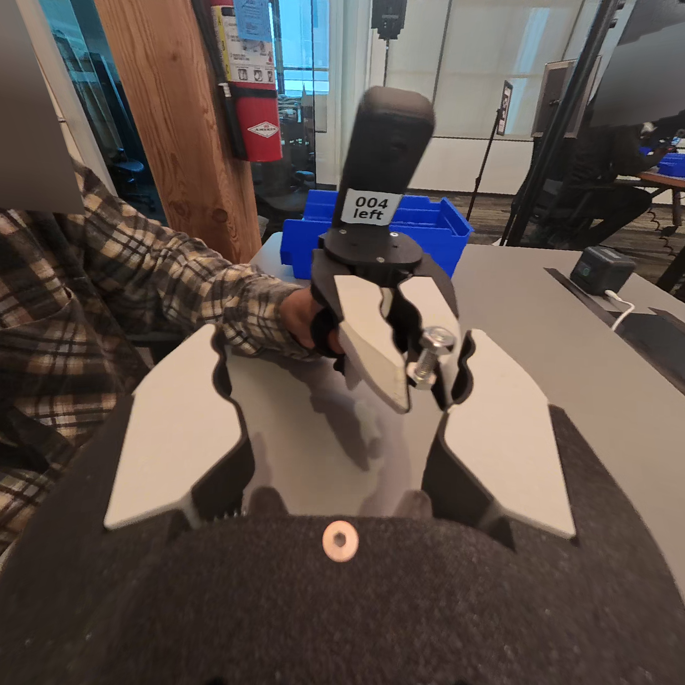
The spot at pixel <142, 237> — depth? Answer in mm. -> Depth: 359 mm.
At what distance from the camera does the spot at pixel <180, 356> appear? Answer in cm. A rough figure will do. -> Looks like 10 cm.
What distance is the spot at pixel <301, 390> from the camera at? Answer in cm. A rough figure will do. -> I'd estimate 30 cm.
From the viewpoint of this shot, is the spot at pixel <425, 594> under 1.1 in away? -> no
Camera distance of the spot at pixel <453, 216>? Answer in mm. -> Estimated at 517 mm.
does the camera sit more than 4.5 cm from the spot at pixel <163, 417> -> yes
